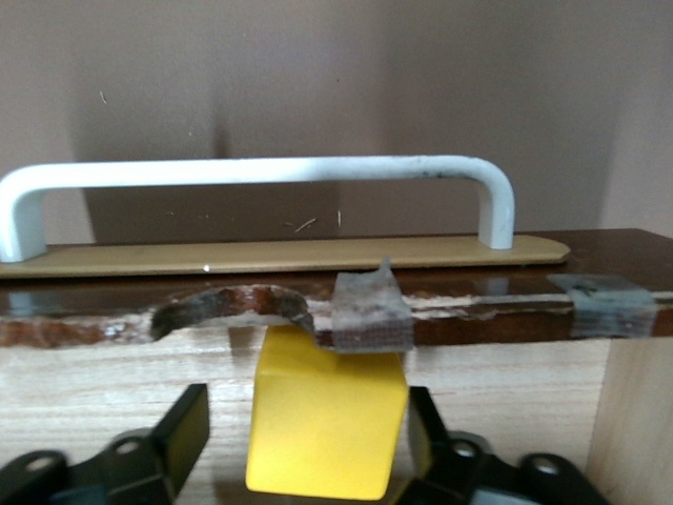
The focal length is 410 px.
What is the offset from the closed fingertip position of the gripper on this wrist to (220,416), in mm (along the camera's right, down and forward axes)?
(-47, 19, 34)

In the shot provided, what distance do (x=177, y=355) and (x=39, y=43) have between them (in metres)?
0.216

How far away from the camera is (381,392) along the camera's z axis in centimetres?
13.3

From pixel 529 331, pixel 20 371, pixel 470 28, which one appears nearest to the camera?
pixel 529 331

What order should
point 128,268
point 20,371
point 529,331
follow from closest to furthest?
1. point 529,331
2. point 128,268
3. point 20,371

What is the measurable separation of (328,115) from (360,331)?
0.199 m

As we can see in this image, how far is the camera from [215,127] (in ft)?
0.873

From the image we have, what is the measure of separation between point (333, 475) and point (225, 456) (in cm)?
8.8

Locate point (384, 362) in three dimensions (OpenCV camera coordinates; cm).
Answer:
(1.6, 3.7, 14.0)

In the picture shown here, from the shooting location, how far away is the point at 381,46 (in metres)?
0.252

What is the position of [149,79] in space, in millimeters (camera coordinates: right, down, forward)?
(-120, -111, 256)

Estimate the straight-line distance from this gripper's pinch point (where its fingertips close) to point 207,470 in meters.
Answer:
0.089

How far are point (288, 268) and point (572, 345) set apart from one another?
140 mm

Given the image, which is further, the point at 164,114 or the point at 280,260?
the point at 164,114

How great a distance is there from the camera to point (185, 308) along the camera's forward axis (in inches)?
4.48

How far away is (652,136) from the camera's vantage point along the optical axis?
0.896 ft

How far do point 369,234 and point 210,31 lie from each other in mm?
165

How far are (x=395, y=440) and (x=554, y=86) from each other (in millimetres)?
243

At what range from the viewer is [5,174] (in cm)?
27.3

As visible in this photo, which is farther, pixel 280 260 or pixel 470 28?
pixel 470 28

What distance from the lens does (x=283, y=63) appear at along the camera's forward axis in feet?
0.834

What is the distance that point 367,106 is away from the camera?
0.865ft

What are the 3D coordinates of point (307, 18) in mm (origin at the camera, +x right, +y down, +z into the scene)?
(-19, -143, 246)

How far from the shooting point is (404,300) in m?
0.104

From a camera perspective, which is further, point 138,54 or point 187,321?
point 138,54

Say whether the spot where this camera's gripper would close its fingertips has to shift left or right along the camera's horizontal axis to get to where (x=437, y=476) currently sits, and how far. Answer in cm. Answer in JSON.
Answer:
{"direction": "right", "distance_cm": 3.5}

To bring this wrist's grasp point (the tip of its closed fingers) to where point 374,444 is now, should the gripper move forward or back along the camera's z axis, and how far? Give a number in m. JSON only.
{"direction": "back", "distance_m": 0.025}
